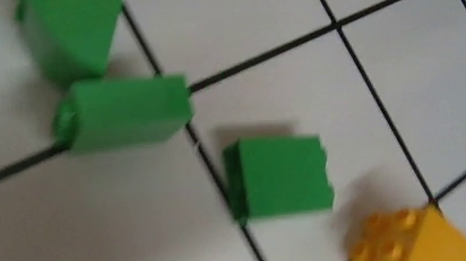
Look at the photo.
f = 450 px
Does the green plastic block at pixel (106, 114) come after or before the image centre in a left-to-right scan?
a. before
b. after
a. before
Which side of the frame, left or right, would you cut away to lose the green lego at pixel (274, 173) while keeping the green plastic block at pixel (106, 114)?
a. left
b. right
b. right
